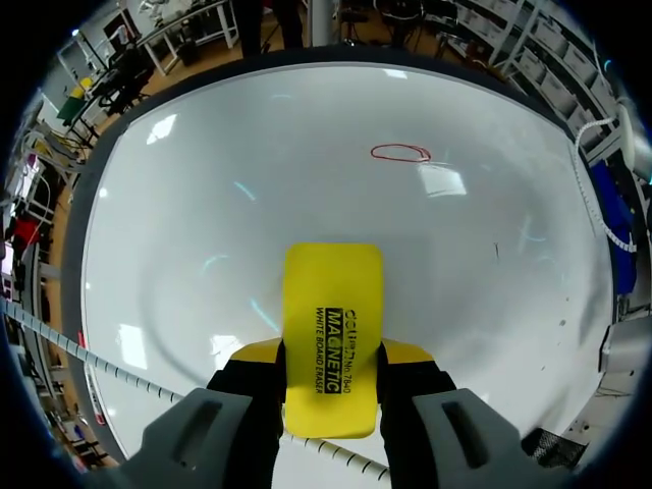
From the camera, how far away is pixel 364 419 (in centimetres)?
8.1

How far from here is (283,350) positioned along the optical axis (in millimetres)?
89

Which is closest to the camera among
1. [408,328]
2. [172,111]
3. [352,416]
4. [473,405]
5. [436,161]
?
[473,405]

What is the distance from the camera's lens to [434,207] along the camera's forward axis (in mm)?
141

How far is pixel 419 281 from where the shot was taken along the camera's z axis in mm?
130

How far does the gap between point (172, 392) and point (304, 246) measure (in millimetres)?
164

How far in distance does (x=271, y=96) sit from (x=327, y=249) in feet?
0.593

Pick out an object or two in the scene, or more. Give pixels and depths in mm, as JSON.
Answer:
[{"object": "eraser", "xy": [333, 336], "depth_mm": 88}]

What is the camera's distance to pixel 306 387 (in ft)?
0.277

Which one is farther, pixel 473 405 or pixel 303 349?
pixel 303 349

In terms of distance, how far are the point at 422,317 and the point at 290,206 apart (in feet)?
0.372

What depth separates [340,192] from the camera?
0.144m

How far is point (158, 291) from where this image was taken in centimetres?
12.6

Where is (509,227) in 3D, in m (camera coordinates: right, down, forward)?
(0.155, -0.019, 0.139)

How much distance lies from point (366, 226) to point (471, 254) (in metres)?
0.082

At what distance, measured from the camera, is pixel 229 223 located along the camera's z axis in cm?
13.9

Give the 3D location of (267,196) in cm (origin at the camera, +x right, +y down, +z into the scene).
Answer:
(-4.5, -3.7, 14.3)

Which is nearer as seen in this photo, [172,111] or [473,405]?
[473,405]
